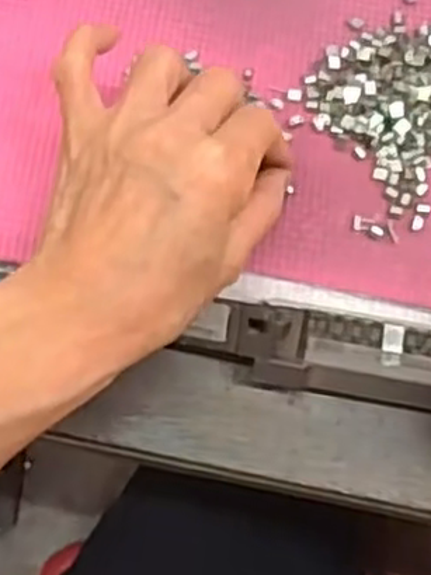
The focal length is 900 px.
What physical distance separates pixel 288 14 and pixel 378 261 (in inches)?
4.95

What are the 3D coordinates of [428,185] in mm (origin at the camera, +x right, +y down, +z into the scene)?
(93, -45, 392)

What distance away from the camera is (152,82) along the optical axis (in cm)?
33.9

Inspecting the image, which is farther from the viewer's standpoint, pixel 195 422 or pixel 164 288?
pixel 195 422

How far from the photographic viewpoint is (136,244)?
0.31 metres

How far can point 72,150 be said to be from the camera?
0.33m

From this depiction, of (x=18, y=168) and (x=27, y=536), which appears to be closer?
(x=18, y=168)

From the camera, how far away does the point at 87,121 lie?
33.6 cm

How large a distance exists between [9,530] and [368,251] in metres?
0.77

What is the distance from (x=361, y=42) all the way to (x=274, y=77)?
0.04 m

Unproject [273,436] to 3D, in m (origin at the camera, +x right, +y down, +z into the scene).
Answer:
(0.023, 0.060, 0.378)

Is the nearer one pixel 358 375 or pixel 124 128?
pixel 124 128

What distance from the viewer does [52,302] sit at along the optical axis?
0.32 m

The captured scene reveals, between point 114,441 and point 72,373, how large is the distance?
0.247 ft

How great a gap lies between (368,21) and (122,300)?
0.634 ft

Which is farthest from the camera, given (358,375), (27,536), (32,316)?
(27,536)

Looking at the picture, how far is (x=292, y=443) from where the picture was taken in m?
0.38

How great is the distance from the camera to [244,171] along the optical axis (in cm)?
32.4

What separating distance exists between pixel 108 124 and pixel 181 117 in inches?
1.07

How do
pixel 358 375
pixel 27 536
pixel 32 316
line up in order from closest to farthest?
pixel 32 316
pixel 358 375
pixel 27 536

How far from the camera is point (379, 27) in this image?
1.349 feet

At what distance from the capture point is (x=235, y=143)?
324 millimetres

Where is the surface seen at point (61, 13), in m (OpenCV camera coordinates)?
(-0.073, -0.129, 0.413)
